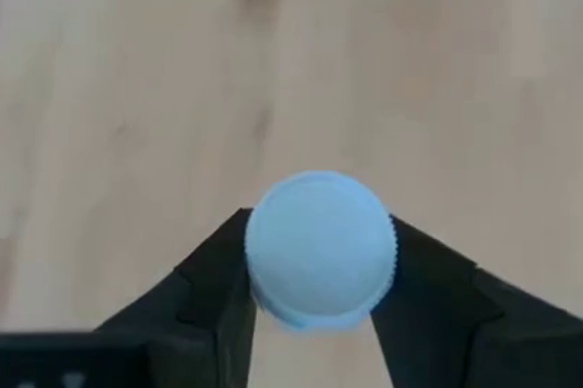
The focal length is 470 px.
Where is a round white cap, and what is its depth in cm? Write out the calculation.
Pixel: (319, 204)
Opposite edges: (245, 250), (396, 250)
Span in the image = 396 - 245 = 151 px
True span ~ 2.6 cm
Depth = focal length * true span / span in the image = 470 * 2.6 / 151 = 8.1 cm
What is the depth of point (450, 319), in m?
0.062
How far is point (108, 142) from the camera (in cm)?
28.6
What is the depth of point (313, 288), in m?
0.078
